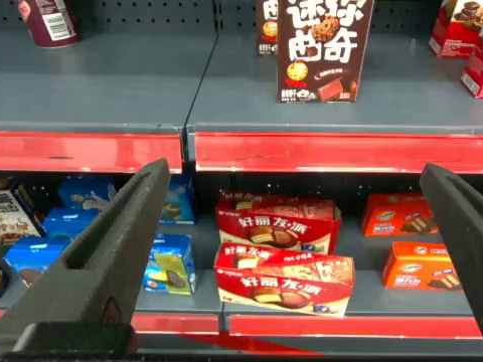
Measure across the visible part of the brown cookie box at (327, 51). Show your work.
True size ≈ 9.6 cm
Edges: (278, 51), (364, 51)
Size in the image = 364 − 278 = 86 px
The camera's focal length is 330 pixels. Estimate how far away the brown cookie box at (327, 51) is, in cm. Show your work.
Distance = focal length × true size ÷ size in the image = 330 × 9.6 ÷ 86 = 36.8 cm
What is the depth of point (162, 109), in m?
0.383
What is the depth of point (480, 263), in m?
0.090
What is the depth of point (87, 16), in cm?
56.7
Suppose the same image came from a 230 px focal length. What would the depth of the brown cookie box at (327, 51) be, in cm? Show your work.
Distance = focal length × true size ÷ size in the image = 230 × 9.6 ÷ 86 = 25.7 cm
